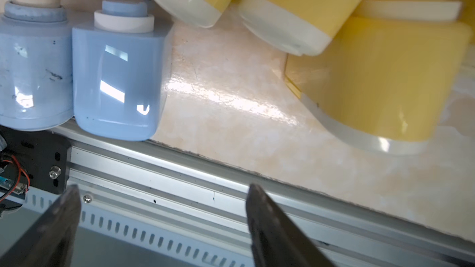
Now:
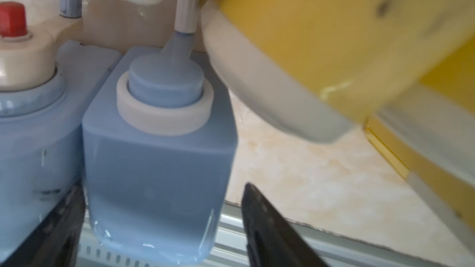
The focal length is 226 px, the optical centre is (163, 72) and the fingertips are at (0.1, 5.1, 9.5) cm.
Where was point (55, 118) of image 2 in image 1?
[60, 27]
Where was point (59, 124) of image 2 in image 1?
[61, 31]
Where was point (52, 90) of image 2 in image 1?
[58, 13]
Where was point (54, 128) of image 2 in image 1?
[59, 31]
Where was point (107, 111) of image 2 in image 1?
[90, 23]
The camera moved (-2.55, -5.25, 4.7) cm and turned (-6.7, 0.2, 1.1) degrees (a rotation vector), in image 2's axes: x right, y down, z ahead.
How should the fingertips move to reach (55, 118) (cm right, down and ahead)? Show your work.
Match in image 1: (60, 27)
Lens distortion: small
Corrected for the turn = (60, 27) rotated by (6.7, -0.2, -1.1) degrees = (55, 1)
Disparity in y = 1 - 118 = -117 px
Pixels from centre = 1 - 72 = -71 px
Depth = (focal length * move down - pixels from centre * move ahead) / disparity = (226 * (-5.25) - (-71) * 4.7) / (-117) = (-1186.5 - (-333.7)) / (-117) = -852.8 / (-117) = 7.3 cm
Right of the camera = (x - centre x) * depth / focal length = (55 - 163) * 7.3 / 226 = -3.5 cm
Down from the camera = (y - centre y) * depth / focal length = (118 - 72) * 7.3 / 226 = 1.5 cm
From the fingertips = (right, down, depth) - fingertips = (-3.5, 1.5, 7.3) - (0.1, 5.1, 9.5) = (-3.6, -3.6, -2.2) cm
If I closed now, would that point be between the fingertips? no
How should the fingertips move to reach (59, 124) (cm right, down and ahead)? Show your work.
Match in image 1: (61, 31)
Lens distortion: small
Corrected for the turn = (61, 31) rotated by (6.7, -0.2, -1.1) degrees = (56, 5)
Disparity in y = 5 - 124 = -119 px
Pixels from centre = 5 - 72 = -67 px
Depth = (focal length * move down - pixels from centre * move ahead) / disparity = (226 * (-5.25) - (-67) * 4.7) / (-119) = (-1186.5 - (-314.9)) / (-119) = -871.6 / (-119) = 7.3 cm
Right of the camera = (x - centre x) * depth / focal length = (59 - 163) * 7.3 / 226 = -3.4 cm
Down from the camera = (y - centre y) * depth / focal length = (124 - 72) * 7.3 / 226 = 1.7 cm
From the fingertips = (right, down, depth) - fingertips = (-3.4, 1.7, 7.3) - (0.1, 5.1, 9.5) = (-3.5, -3.4, -2.2) cm
If I closed now, would that point be between the fingertips? no
